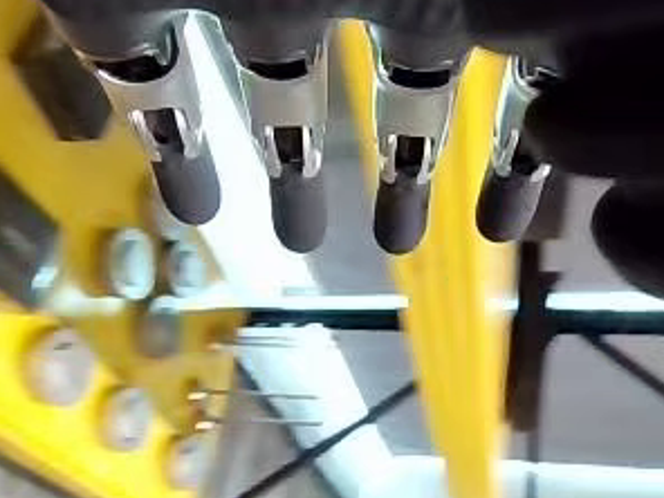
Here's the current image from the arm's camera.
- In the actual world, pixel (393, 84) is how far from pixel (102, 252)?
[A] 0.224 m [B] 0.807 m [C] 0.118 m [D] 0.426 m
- B
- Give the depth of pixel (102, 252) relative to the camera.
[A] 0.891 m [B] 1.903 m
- A
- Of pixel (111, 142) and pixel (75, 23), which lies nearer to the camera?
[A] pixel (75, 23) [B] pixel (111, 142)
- A
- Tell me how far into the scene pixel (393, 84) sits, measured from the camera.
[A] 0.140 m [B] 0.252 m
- A
